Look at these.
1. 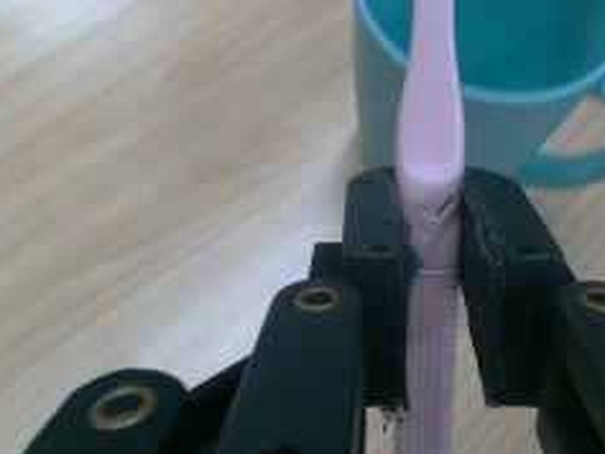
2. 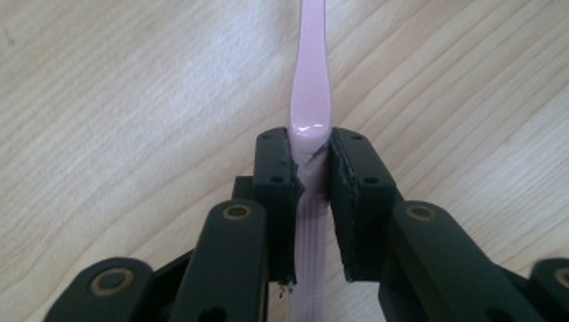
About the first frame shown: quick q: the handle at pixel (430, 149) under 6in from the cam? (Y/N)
Y
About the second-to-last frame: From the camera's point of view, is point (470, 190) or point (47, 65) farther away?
Point (47, 65)
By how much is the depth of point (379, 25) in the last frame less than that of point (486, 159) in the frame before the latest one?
1.6in
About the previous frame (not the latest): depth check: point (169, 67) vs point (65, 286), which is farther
Point (169, 67)
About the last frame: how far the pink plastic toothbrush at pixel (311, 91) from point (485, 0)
Approximately 4.0in
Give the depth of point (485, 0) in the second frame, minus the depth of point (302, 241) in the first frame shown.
-3.8in
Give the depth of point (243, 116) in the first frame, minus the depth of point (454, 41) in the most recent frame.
4.8in
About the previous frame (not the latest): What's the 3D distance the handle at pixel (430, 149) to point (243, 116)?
Approximately 7.4in
